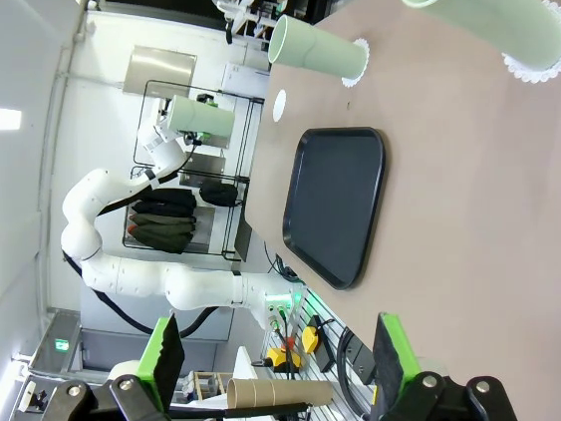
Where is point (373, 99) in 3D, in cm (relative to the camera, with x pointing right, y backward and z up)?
(15.4, -56.7, 18.5)

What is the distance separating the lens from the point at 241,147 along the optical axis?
442.0 cm

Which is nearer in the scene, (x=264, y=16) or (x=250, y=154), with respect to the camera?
(x=264, y=16)

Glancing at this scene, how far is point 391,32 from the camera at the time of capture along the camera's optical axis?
1.727ft

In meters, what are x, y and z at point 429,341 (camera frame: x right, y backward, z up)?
(0.176, -0.378, -0.151)

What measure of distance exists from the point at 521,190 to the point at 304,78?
26.40 inches

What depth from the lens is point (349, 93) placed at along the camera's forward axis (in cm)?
64.4

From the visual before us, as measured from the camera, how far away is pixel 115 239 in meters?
4.143

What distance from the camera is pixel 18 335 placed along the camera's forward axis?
9.978 feet

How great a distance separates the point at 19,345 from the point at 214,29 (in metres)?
4.366

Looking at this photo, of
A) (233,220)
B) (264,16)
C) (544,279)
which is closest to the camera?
(544,279)

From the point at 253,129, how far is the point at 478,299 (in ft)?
13.998

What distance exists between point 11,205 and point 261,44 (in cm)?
331.6

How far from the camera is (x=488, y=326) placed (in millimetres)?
305

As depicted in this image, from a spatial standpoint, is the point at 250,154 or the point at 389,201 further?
the point at 250,154

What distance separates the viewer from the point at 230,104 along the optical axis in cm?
425.5

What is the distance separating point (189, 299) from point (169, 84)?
3.644 meters

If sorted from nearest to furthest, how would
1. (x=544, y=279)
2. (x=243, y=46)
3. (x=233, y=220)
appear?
1. (x=544, y=279)
2. (x=243, y=46)
3. (x=233, y=220)

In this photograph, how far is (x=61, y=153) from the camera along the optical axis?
3699mm

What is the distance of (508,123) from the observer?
31.4 cm

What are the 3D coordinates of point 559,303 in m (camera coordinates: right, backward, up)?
(0.241, -0.236, -0.076)

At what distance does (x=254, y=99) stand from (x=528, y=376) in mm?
4351

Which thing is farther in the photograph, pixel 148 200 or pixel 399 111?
pixel 148 200
